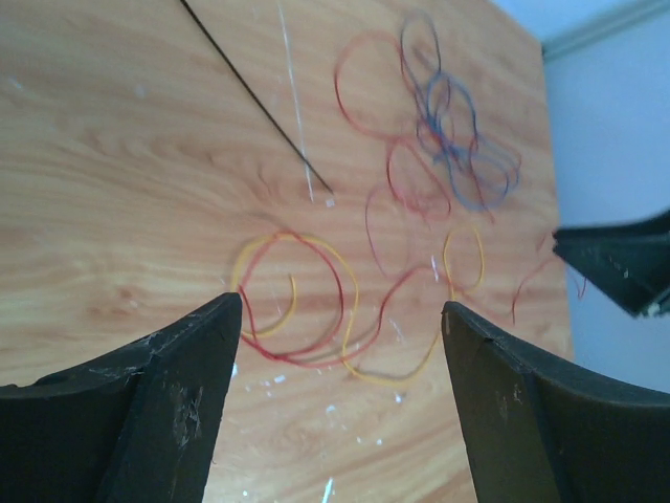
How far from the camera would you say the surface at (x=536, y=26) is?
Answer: 72.8 centimeters
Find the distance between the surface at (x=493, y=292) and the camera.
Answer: 52.9 centimeters
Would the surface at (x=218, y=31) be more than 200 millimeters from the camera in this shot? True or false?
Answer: true
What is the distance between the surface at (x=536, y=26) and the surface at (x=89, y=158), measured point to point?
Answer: 78.5 centimeters
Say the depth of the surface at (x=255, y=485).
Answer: 28.5 centimeters
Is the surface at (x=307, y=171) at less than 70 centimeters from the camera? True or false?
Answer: true
